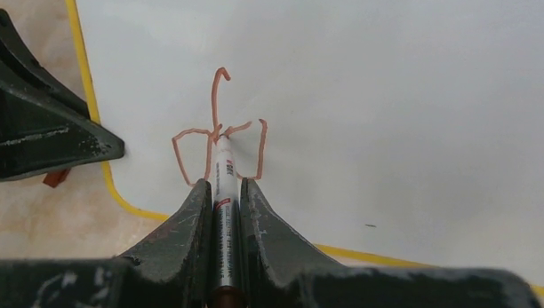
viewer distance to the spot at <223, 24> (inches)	7
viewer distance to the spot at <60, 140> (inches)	9
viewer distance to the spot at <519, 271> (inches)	9
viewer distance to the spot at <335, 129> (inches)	8
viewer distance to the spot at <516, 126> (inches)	7
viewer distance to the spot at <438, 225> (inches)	9
